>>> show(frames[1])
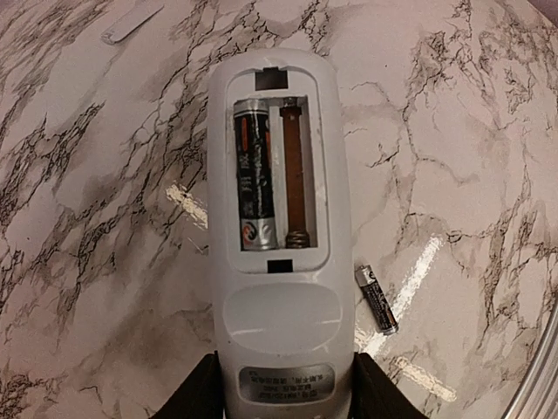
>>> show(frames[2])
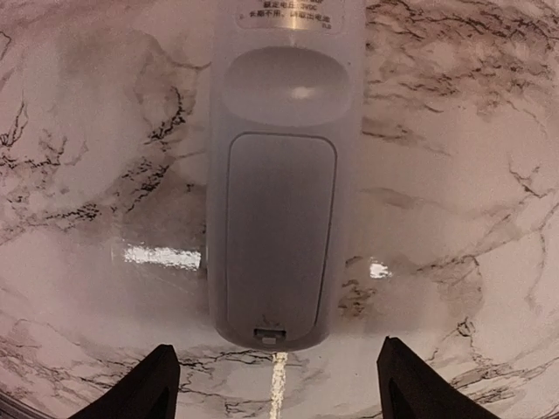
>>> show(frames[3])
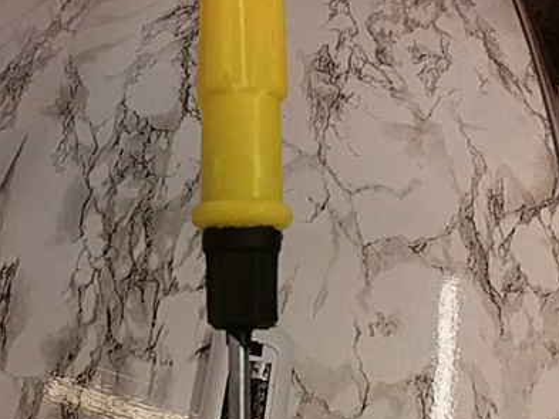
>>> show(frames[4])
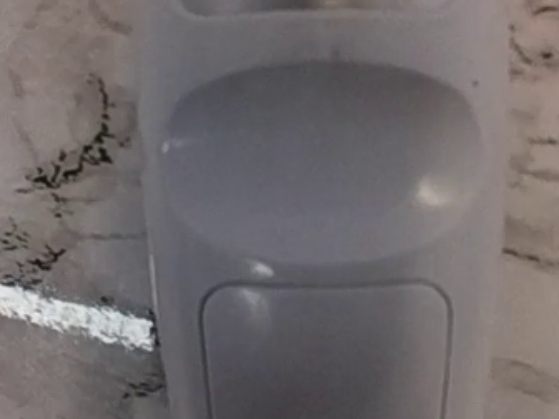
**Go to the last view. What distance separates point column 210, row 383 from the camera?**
64 mm.

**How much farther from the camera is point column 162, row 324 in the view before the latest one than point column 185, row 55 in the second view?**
178 mm.

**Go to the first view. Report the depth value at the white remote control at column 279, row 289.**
79 mm.

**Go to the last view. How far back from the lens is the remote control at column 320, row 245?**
57 mm.

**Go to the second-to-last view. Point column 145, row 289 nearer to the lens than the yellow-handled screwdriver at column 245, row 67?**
No.

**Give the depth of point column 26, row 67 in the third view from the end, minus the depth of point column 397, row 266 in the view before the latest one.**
-210 mm.

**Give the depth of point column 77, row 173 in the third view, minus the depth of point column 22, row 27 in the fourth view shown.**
240 mm.

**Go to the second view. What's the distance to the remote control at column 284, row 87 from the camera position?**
72 mm.

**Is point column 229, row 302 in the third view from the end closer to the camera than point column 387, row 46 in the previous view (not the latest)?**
Yes.

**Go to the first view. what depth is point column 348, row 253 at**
86 mm.

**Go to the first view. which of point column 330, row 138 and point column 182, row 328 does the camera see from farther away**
Point column 182, row 328.

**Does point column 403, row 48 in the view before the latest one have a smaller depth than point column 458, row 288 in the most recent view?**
No.

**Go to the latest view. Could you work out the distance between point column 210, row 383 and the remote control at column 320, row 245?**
22 mm.

